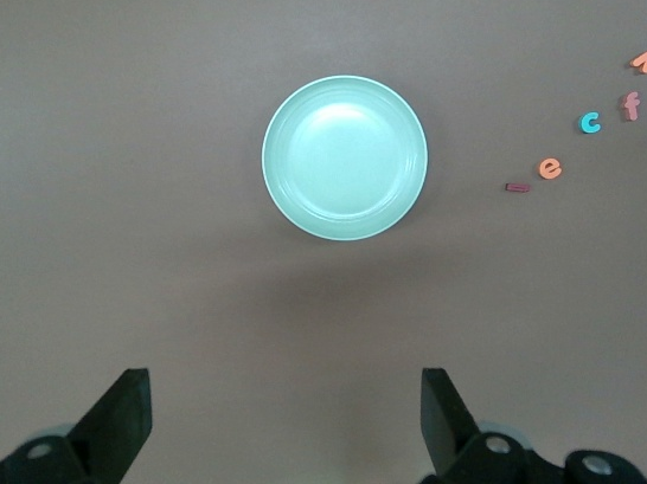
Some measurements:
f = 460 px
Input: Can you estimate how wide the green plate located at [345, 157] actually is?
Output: 19.6 centimeters
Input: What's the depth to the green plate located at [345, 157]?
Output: 56.6 centimeters
